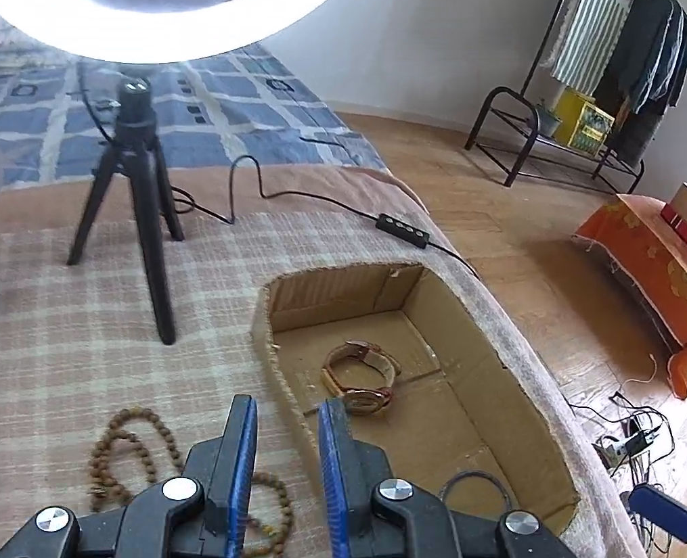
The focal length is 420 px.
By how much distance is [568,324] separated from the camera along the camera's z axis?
1.127 m

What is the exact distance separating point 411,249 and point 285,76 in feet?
2.344

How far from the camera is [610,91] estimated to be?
1.823 m

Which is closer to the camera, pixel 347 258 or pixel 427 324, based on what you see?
pixel 427 324

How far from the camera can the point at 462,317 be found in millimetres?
355

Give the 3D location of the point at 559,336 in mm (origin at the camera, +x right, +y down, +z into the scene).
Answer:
(622, 152, 1073)

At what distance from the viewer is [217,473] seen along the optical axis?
80mm

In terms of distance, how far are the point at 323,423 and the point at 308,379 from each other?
219 mm

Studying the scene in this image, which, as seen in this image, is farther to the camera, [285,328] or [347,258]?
[347,258]

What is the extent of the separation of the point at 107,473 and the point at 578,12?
208.4 centimetres

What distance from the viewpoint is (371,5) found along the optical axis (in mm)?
1444

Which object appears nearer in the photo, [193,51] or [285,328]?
[193,51]

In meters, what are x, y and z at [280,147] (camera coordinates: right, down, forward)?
(-0.097, -0.212, 0.644)

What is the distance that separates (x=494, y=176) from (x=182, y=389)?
1.787m

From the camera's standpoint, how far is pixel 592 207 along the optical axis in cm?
207.2

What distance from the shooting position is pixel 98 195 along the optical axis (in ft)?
0.958

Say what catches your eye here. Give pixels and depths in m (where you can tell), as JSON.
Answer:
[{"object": "dark ring bangle", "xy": [477, 486]}, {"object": "brown bead necklace", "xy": [135, 459]}, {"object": "cardboard box", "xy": [277, 351]}, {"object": "black tripod", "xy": [142, 216], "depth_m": 0.277}, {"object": "brown-strapped watch", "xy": [360, 378], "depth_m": 0.334}]

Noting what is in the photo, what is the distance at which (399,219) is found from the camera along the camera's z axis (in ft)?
1.816
